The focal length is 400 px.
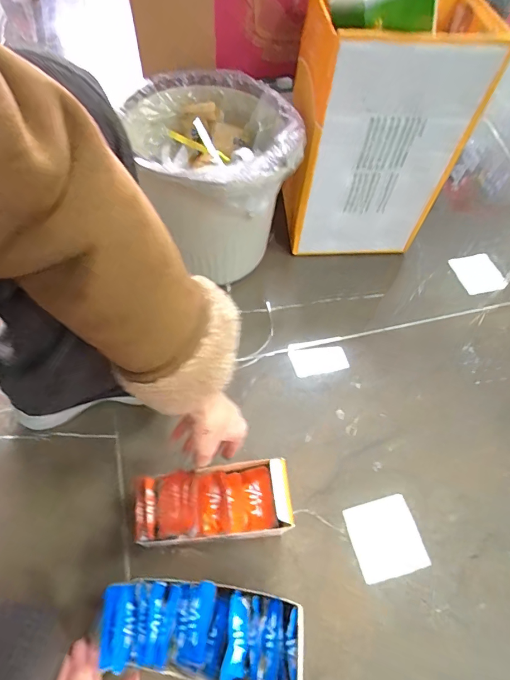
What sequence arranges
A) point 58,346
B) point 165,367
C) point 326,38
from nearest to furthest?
point 165,367 < point 58,346 < point 326,38

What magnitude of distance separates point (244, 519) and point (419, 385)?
1.181ft

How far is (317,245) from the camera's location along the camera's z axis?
814mm

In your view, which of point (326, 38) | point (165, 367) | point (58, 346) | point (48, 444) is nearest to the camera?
point (165, 367)

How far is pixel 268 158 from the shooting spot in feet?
1.675

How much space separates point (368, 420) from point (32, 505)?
1.622ft

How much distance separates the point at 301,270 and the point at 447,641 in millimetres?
571

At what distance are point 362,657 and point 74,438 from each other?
0.463m

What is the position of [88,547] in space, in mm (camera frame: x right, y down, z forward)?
(-211, 261, 531)

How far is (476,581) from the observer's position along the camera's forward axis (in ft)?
1.796

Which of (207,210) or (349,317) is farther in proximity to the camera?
(349,317)

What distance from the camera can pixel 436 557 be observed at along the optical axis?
0.559 m

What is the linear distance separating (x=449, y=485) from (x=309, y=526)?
8.30 inches

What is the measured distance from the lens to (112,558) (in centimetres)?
52.8

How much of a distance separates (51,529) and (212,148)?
0.602m

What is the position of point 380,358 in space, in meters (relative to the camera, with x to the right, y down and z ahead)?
(0.216, 0.030, 0.698)

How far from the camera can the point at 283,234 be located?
780mm

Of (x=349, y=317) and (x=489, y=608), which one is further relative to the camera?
(x=349, y=317)

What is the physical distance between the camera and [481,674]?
501 millimetres

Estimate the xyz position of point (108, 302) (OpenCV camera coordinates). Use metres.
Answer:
(-0.104, -0.027, 0.283)

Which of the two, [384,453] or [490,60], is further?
[384,453]

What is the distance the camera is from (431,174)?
24.49 inches

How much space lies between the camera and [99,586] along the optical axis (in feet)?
1.681
